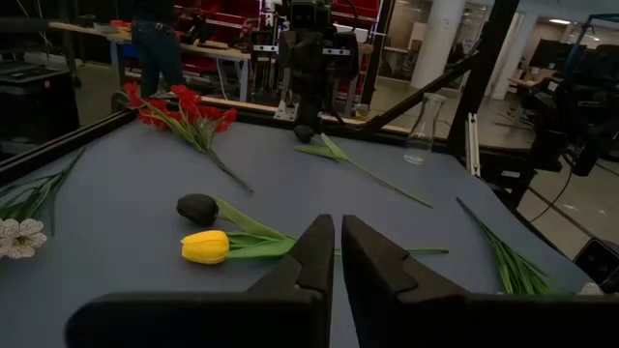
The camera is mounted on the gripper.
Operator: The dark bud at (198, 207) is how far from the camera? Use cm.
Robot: The dark bud at (198, 207) sits about 36.1 centimeters away.
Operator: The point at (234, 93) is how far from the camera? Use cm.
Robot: The point at (234, 93) sits about 339.0 centimeters away.
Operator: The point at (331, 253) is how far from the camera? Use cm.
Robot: The point at (331, 253) sits about 7.7 centimeters away.
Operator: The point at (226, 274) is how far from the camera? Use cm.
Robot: The point at (226, 274) sits about 30.8 centimeters away.
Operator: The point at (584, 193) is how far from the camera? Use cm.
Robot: The point at (584, 193) sits about 310.9 centimeters away.
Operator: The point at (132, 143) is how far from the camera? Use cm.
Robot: The point at (132, 143) sits about 54.4 centimeters away.
